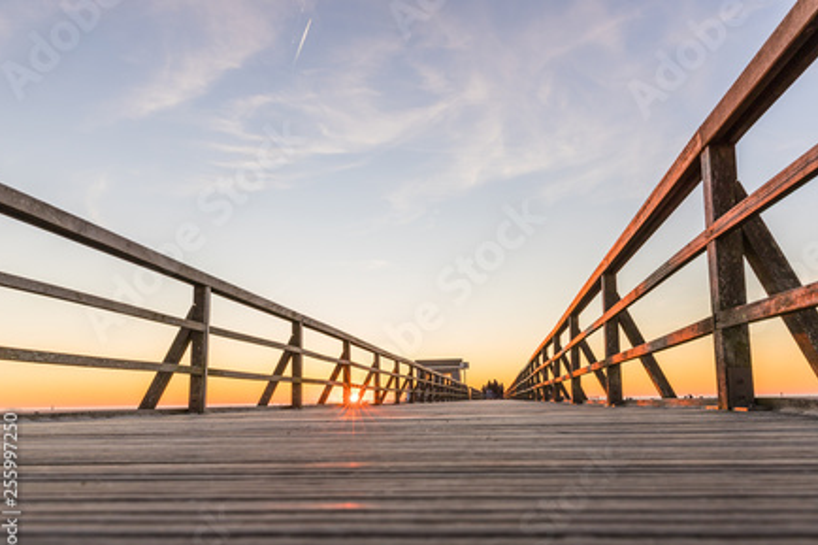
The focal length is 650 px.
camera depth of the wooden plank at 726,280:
2.45 m
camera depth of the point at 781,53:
2.10 m
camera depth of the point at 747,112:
2.35 m
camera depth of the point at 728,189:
2.53 m
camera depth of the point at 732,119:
2.38 m
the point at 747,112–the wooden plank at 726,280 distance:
0.61 m
